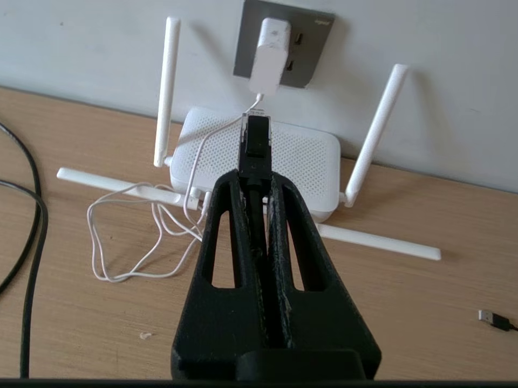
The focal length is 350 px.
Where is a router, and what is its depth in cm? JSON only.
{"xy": [305, 156], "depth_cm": 41.7}
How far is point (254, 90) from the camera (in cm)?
35.1
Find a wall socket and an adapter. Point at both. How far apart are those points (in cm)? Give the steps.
Wall socket: at (305, 48), depth ≈ 34.0 cm
Adapter: at (271, 54), depth ≈ 30.9 cm
Offset across the image ≈ 4.1 cm
Depth offset = 34.0 - 30.9 = 3.1 cm
Straight-line distance = sqrt(offset across the image^2 + depth offset^2) = sqrt(4.1^2 + 3.1^2) = 5.1 cm
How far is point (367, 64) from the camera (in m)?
0.35
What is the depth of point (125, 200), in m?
0.41
